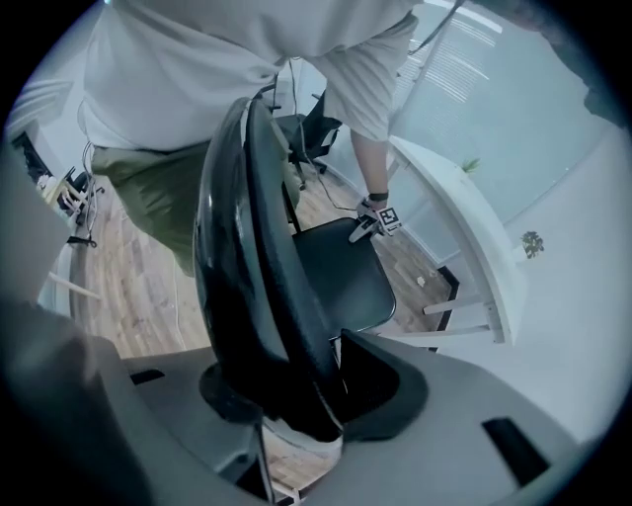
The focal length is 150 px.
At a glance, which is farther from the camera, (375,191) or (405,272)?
(405,272)

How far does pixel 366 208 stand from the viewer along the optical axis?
486mm

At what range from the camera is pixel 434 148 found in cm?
73.4

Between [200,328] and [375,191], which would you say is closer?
[375,191]

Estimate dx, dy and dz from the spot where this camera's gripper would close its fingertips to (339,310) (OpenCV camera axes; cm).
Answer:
(9.1, 13.1, 40.0)

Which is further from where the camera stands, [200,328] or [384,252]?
[384,252]

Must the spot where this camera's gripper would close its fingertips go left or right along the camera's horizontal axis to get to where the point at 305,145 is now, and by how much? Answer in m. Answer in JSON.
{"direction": "left", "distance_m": 0.067}

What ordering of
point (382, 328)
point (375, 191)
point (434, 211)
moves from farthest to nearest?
1. point (434, 211)
2. point (382, 328)
3. point (375, 191)

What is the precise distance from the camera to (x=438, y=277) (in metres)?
1.186

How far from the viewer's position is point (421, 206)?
1.056 m

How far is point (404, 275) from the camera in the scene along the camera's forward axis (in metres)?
1.113

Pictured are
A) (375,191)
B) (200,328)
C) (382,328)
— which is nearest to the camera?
(375,191)

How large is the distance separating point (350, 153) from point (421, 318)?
1591 millimetres

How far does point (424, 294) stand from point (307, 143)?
1.516 meters

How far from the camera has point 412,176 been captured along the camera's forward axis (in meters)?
0.453

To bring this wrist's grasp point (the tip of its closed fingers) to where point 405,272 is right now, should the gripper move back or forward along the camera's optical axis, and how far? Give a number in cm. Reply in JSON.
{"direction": "forward", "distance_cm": 102.1}

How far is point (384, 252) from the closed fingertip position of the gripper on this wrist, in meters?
1.215

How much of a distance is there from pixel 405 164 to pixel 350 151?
1.024 metres

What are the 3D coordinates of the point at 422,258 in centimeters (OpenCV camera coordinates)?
(100.7, -0.3, 123.4)

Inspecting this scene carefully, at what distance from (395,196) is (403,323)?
1.078 m

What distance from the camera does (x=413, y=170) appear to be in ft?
1.426

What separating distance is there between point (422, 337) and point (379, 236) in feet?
2.921

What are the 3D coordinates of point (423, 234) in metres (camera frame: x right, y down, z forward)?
(1.022, -0.228, 1.228)

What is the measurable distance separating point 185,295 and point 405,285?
5.228 ft

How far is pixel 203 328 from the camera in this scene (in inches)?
28.58

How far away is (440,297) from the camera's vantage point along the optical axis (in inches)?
43.00

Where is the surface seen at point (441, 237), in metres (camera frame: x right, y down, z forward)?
(1.138, -0.190, 1.101)
